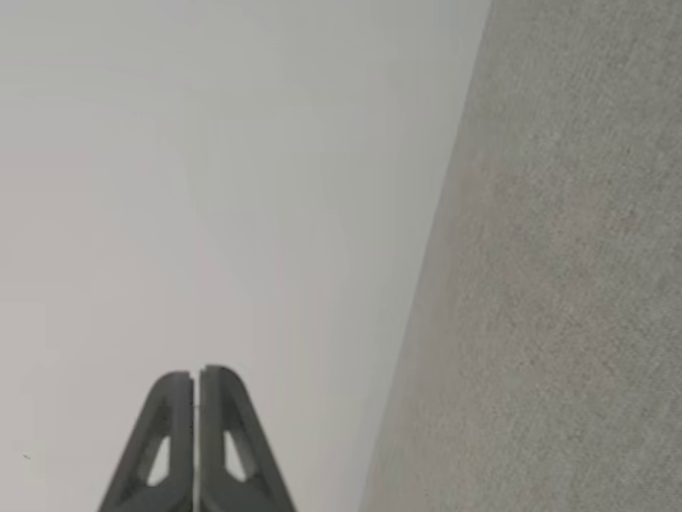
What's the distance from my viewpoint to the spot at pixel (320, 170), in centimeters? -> 58.9 cm
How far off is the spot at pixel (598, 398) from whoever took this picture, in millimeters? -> 275 mm
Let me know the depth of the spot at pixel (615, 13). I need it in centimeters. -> 27.8 cm
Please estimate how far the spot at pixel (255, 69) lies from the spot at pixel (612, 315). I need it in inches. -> 13.8 in
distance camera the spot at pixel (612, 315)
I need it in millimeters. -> 270 mm
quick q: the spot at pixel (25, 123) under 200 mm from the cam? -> no
